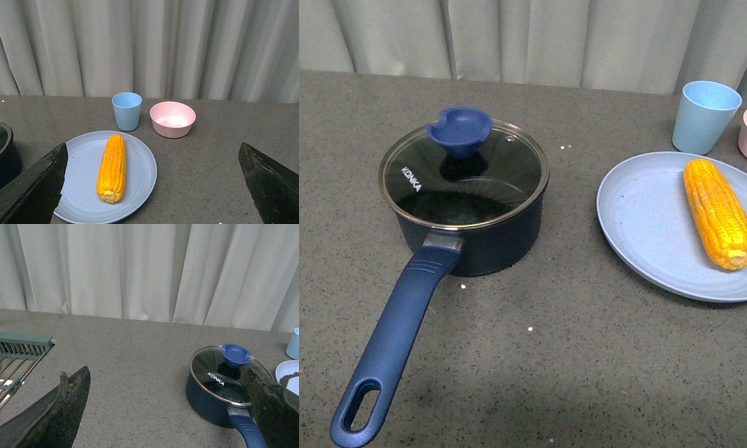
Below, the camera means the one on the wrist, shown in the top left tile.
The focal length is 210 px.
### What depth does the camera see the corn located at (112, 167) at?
The estimated depth of the corn located at (112, 167) from the camera is 38.5 centimetres.

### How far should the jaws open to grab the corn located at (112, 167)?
Edge to edge, the corn located at (112, 167) spans 5.1 centimetres.

